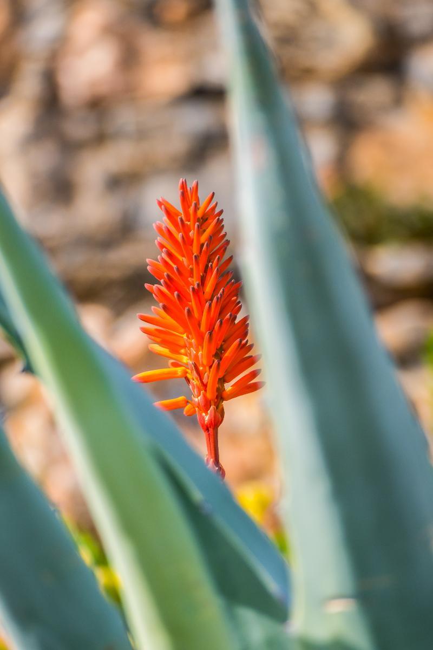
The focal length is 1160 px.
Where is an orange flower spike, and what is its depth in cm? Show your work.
Location: (197, 314)
Opposite edges: (182, 179), (221, 475)
Size in the image = sqrt((221 - 182)^2 + (475 - 179)^2) = 299 px
Physical size: about 19.8 cm
Depth = focal length * physical size / size in the image = 1160 * 19.8 / 299 = 76.8 cm
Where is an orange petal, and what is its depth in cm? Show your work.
Location: (159, 375)
Opposite edges: (132, 379), (186, 371)
Size in the image = sqrt((186 - 132)^2 + (379 - 371)^2) = 55 px
Physical size: about 3.6 cm
Depth = focal length * physical size / size in the image = 1160 * 3.6 / 55 = 75.9 cm
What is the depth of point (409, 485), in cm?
60.8
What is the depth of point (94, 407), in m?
0.628
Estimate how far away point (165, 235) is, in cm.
78.7
